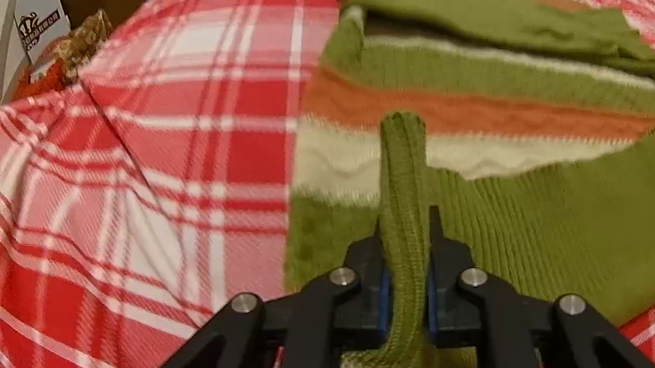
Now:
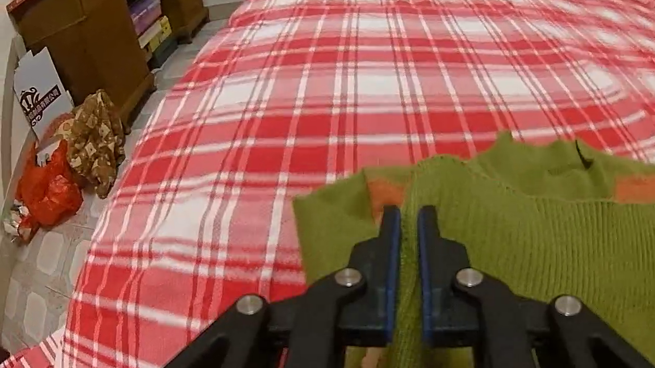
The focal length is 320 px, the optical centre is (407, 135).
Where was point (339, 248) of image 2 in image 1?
out of view
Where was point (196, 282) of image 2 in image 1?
out of view
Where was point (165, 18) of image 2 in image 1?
out of view
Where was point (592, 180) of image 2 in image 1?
out of view
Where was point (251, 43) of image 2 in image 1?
out of view
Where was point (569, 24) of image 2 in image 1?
out of view
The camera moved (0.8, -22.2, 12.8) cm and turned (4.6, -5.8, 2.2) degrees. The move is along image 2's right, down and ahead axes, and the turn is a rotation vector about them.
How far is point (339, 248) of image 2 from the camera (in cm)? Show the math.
Match in image 1: out of view, so can't triangulate
Estimated depth ≈ 17.4 cm
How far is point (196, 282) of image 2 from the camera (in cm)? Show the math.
Match in image 1: out of view, so can't triangulate
Estimated depth ≈ 16.1 cm
